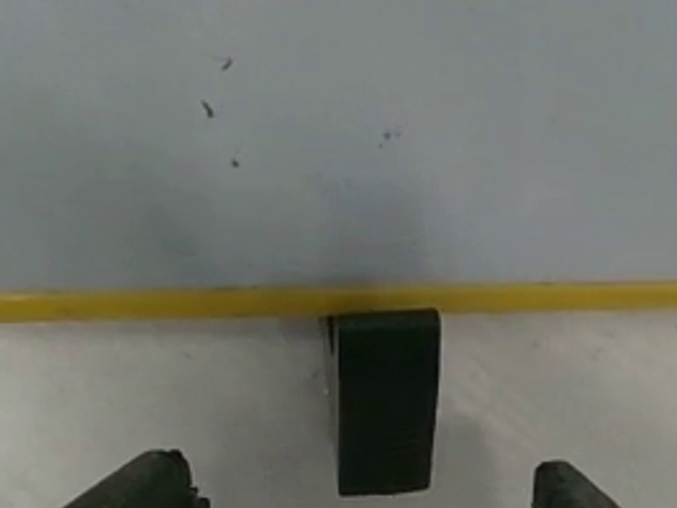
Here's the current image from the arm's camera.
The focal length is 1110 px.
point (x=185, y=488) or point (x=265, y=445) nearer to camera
In the depth comparison of point (x=185, y=488) and point (x=265, y=445), the closer one is point (x=185, y=488).
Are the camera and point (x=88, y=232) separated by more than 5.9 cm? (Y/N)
Y
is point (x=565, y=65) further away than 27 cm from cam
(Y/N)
N
